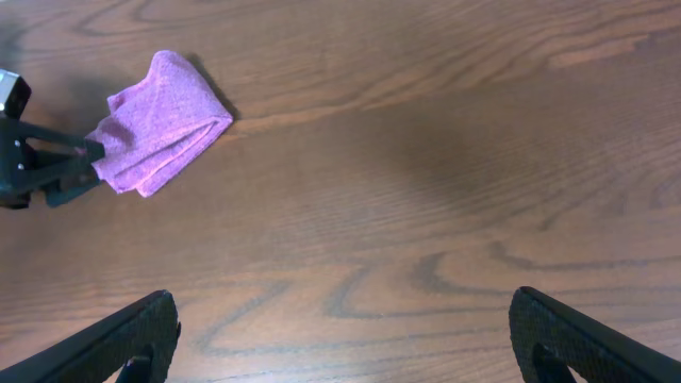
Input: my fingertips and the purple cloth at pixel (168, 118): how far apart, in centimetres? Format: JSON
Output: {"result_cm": 37.8}
